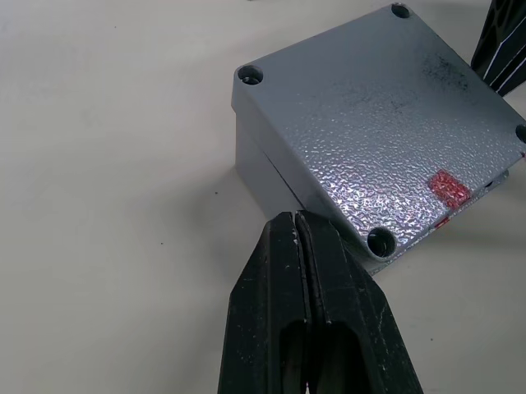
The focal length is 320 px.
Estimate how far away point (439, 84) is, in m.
0.11
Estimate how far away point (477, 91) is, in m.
0.11
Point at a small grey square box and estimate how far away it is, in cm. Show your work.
Location: (370, 129)
Edges: (304, 40), (437, 226)
Size in the image = √((437 - 304)² + (226 - 40)²) = 229 px
Real size ≈ 7.3 cm
Depth = focal length × real size / size in the image = 320 × 7.3 / 229 = 10.2 cm
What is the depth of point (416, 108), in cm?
10.4
